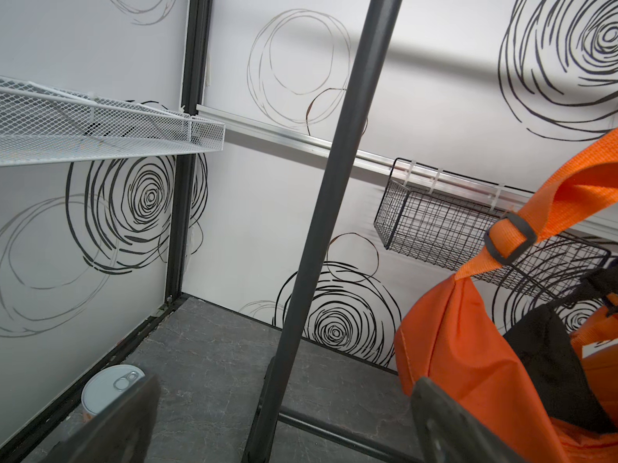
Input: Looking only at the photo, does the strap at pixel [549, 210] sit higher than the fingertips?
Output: yes
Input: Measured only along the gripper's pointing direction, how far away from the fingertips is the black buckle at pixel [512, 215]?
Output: 123 millimetres
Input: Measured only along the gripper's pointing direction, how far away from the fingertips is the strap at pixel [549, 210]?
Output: 103 millimetres
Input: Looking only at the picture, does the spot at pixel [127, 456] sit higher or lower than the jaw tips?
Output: lower
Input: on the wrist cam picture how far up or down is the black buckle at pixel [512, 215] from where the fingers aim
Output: 12 millimetres up
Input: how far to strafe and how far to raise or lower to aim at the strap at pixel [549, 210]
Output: 179 millimetres to the right, then 24 millimetres up
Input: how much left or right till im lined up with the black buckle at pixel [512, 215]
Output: 174 millimetres to the right
